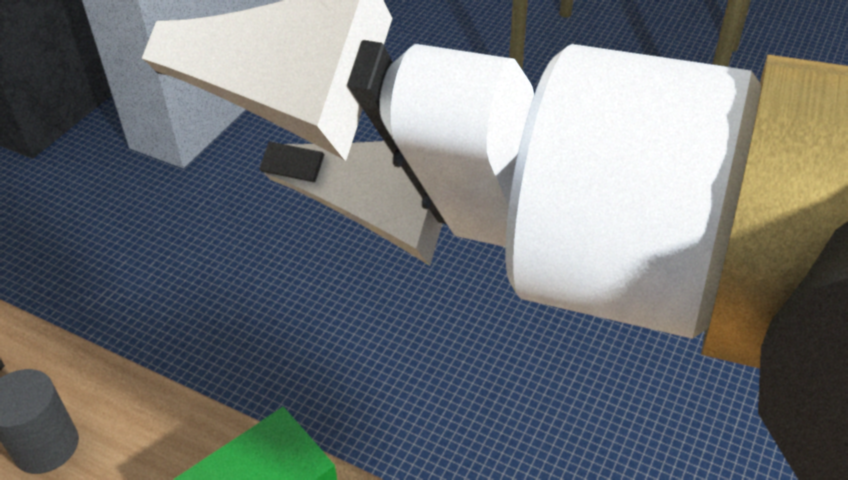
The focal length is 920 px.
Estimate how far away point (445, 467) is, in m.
1.312
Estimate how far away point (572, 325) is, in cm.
149.0
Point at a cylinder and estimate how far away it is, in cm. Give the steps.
Location: (35, 422)
Endpoints: (8, 374), (55, 468)
Size in pixels = sqrt((55 - 8)**2 + (468 - 374)**2) = 105 px
Physical size ~ 6.5 cm
Depth = focal length * physical size / size in pixels = 920 * 6.5 / 105 = 57.0 cm
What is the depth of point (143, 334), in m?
1.490
